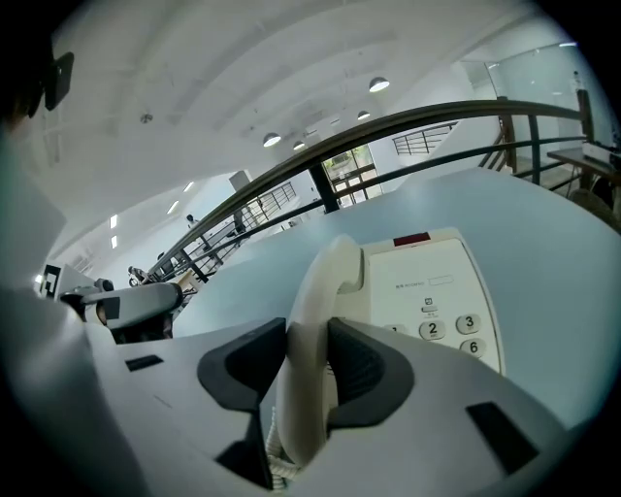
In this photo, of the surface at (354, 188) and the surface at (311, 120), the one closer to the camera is the surface at (354, 188).
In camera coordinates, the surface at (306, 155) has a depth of 0.56m.
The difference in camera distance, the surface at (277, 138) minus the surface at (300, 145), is -2.19m.
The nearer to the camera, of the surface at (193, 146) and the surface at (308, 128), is the surface at (193, 146).
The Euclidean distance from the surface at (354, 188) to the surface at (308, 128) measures 6.17m.
